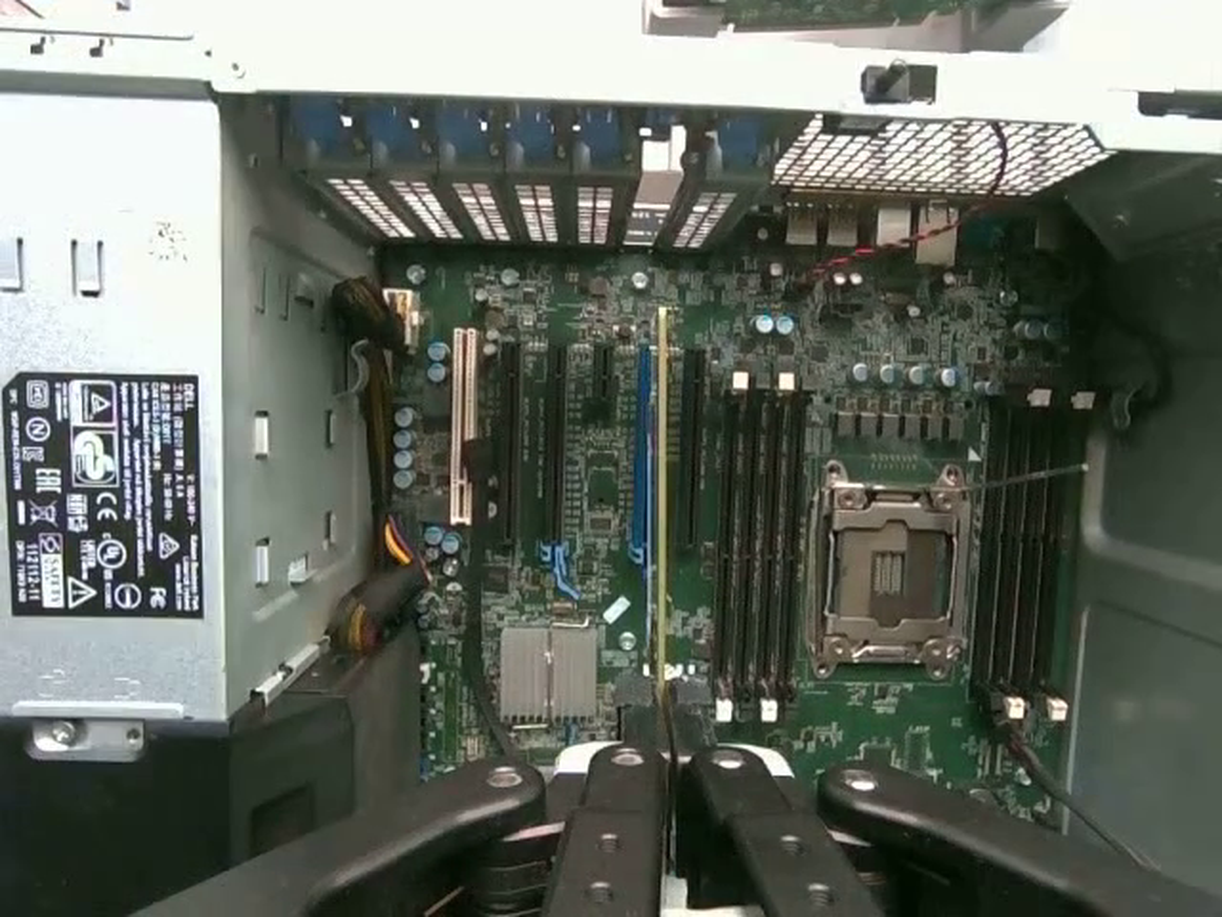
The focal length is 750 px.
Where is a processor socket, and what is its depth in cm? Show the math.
Pixel: (888, 545)
Opposite edges: (883, 662), (890, 486)
Size in pixels = sqrt((890 - 883)^2 + (662 - 486)^2) = 176 px
Real size: about 8.3 cm
Distance = focal length * real size / size in pixels = 750 * 8.3 / 176 = 35.4 cm
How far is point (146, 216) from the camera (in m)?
0.190
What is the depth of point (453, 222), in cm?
29.5
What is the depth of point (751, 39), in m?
0.340
